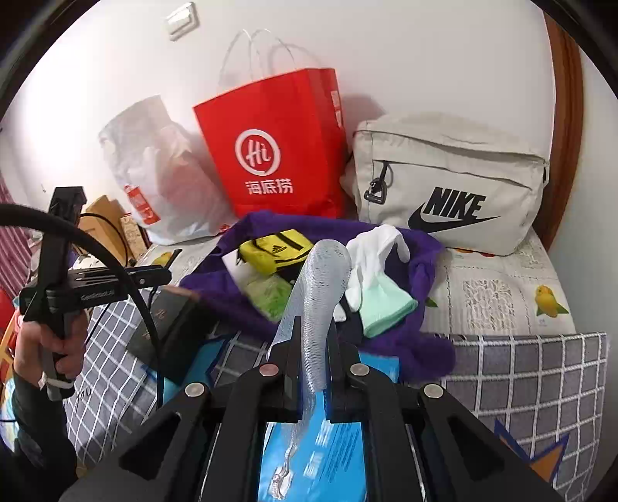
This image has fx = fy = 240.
> How much distance separates the camera from the blue pack seen at (331,436) in cm?
14.4 cm
> depth from camera for the surface at (475,353)
Report lengths in cm.
20.4 cm
> Work out which of the surface at (182,367) and the surface at (305,250) is closer to the camera.
the surface at (182,367)
> What is the distance between the camera and the surface at (263,116) in cm?
30.3 cm
> For this image, determine the depth of the surface at (247,339). Report lengths in cm.
28.8 cm
> Could you estimate how far the surface at (291,102) is from the camera in cm?
27.7 cm
> What's the length of the vector from the surface at (305,250) to the blue pack seen at (331,436) in cm?
25.3 cm
